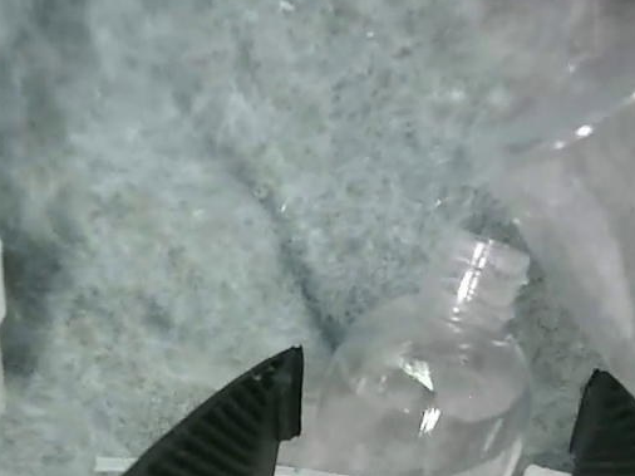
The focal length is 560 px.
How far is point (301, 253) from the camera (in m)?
0.133
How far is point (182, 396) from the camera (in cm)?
14.2
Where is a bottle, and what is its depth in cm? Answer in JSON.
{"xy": [426, 402], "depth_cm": 14.3}
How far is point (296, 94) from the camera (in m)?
0.123
